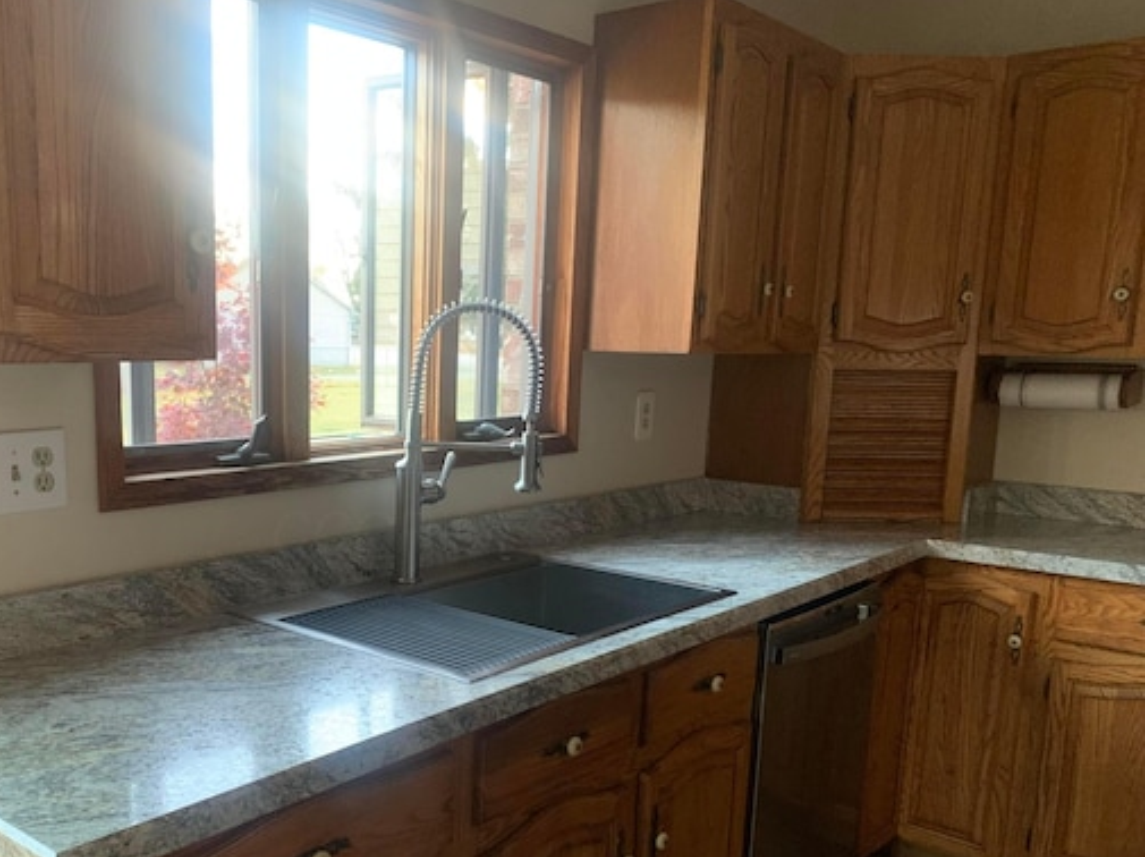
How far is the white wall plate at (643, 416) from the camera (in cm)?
288.1
